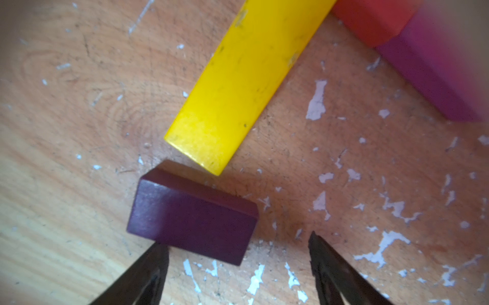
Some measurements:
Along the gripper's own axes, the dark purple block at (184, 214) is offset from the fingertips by 0.027 metres to the left, 0.025 metres up and 0.002 metres back.
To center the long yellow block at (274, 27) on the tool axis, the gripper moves 0.014 metres to the right and 0.099 metres up.
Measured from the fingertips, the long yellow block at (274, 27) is 0.102 metres away.
